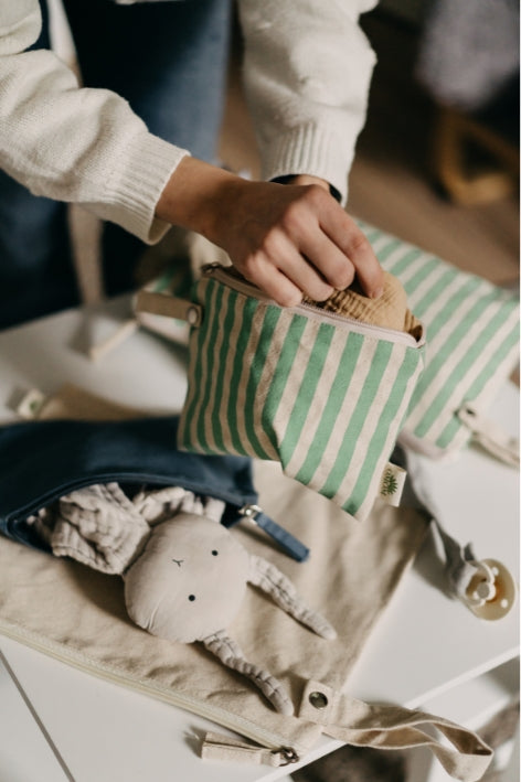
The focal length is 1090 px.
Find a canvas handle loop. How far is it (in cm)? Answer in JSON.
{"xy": [168, 307], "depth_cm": 86.4}
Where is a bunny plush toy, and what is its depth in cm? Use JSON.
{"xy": [208, 592], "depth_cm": 79.3}
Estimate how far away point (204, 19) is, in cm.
105.8
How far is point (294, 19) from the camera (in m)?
0.884
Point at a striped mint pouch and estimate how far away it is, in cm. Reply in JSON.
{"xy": [297, 391], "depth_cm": 76.0}
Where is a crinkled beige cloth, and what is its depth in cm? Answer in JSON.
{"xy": [374, 308], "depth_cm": 74.9}
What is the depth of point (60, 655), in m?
0.786
